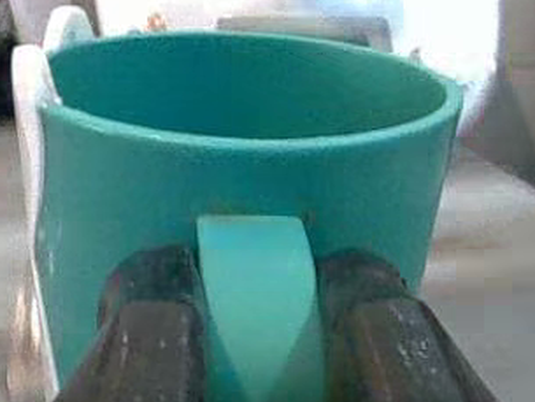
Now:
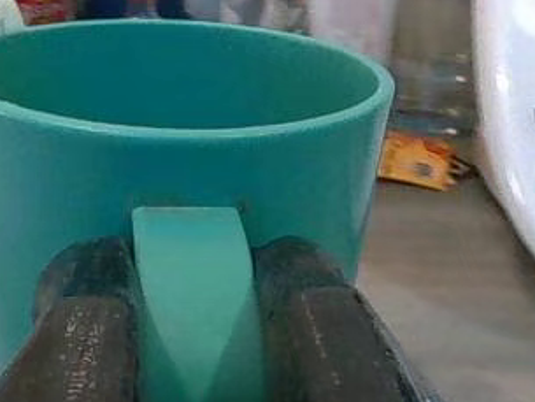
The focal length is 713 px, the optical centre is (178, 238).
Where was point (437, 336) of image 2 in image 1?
hidden
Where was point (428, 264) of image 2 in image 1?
hidden
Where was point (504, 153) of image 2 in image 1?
hidden
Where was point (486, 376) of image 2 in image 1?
hidden
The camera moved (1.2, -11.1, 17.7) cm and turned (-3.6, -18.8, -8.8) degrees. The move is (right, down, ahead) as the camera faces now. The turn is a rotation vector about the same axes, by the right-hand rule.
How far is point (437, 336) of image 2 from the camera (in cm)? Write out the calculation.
Same point in image 1: hidden, so can't triangulate
Depth ≈ 27.1 cm
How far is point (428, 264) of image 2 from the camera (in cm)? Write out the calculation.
Same point in image 1: hidden, so can't triangulate
Depth ≈ 32.4 cm
